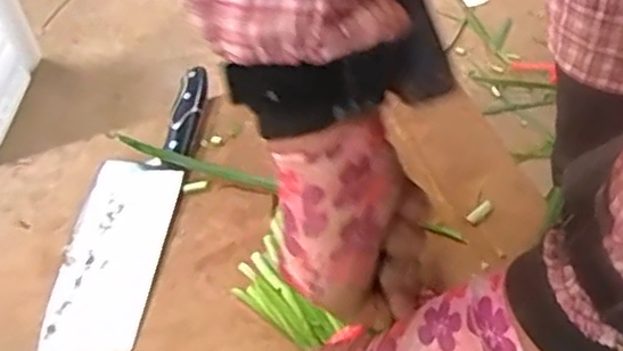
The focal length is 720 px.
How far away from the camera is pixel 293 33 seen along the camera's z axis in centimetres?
29.2

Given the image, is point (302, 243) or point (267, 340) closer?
point (302, 243)

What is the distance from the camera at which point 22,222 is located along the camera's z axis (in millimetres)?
644

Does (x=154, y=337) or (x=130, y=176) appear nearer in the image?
(x=154, y=337)

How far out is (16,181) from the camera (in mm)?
680

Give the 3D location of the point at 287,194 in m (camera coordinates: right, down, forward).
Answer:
(-0.010, 0.008, 0.348)

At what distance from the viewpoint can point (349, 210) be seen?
34.4 cm

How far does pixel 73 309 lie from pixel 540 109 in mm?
799

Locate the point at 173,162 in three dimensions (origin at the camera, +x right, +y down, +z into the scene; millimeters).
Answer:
(-115, -13, 645)

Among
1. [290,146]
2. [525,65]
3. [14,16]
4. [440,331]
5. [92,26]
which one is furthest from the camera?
[92,26]

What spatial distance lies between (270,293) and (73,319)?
0.167 metres

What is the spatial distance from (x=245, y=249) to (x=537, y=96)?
2.397ft

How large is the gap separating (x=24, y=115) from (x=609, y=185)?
1212mm

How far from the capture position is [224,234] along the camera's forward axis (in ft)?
1.947

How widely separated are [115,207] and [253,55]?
355 millimetres

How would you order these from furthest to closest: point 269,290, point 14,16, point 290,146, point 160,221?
point 14,16 → point 160,221 → point 269,290 → point 290,146

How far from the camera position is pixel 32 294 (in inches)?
23.21

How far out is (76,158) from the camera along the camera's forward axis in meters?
0.684

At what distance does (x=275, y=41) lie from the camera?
0.296 m

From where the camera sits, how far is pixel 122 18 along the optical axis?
1.538 meters

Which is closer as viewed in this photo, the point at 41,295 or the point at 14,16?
the point at 41,295

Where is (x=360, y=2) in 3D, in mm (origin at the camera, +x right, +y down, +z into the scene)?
(22, -76, 313)

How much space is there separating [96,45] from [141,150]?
0.895 metres
